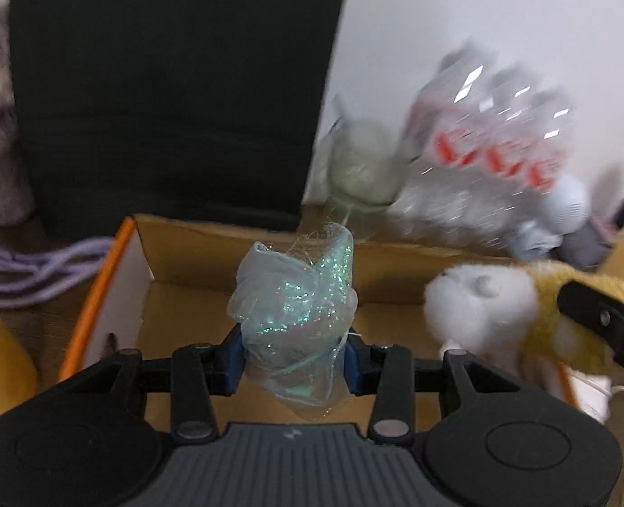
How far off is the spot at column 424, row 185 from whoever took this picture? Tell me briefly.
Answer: Approximately 339 mm.
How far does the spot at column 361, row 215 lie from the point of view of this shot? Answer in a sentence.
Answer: It's about 337 mm away.
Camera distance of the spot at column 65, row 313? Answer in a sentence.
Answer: That's 224 mm.
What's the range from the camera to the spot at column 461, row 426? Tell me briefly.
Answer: 58 mm from the camera.
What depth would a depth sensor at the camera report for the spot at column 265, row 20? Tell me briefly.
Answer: Depth: 165 mm.
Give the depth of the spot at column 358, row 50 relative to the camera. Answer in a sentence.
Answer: I'd estimate 279 mm.
